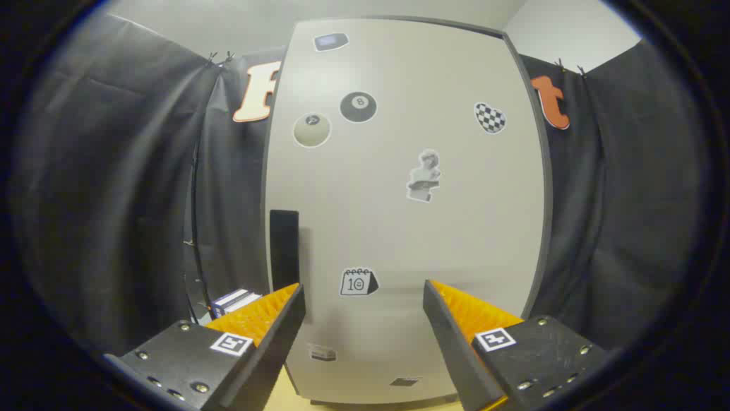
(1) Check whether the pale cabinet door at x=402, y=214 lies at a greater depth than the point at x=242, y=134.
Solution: No
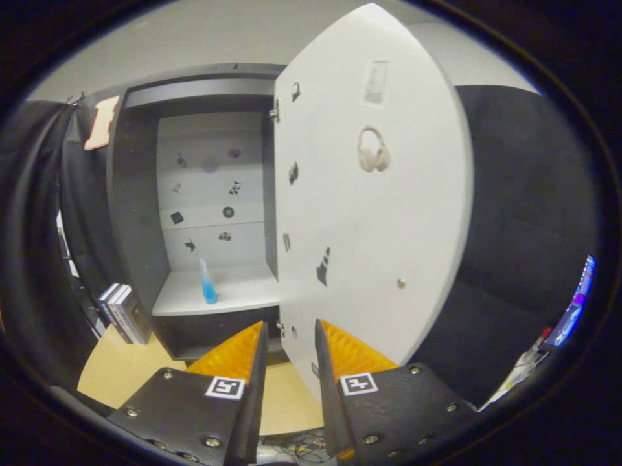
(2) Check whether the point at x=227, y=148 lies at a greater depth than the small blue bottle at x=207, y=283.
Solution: Yes
